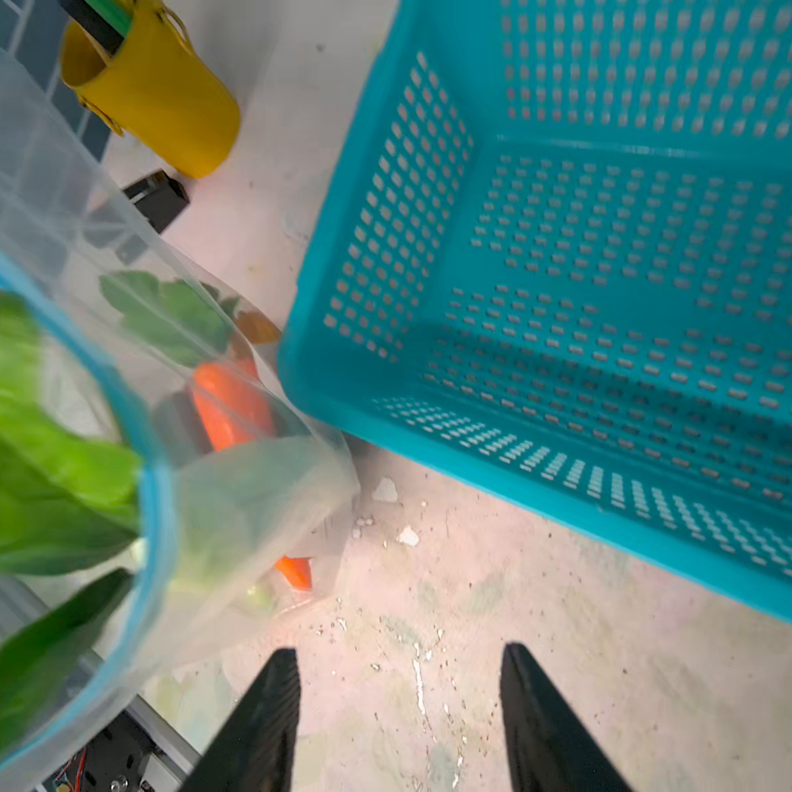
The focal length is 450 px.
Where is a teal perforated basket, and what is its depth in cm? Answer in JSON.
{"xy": [657, 282], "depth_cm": 28.2}
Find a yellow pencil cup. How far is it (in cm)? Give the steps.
Location: (156, 94)
Endpoints: (107, 124), (195, 54)
Size in the image = √((195 − 107)² + (124 − 54)²) = 112 px
Real size ≈ 9.7 cm
Depth = focal length × real size ÷ size in the image = 450 × 9.7 ÷ 112 = 39.0 cm
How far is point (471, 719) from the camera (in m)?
0.29
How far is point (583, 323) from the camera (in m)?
0.30
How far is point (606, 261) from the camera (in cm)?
29.5
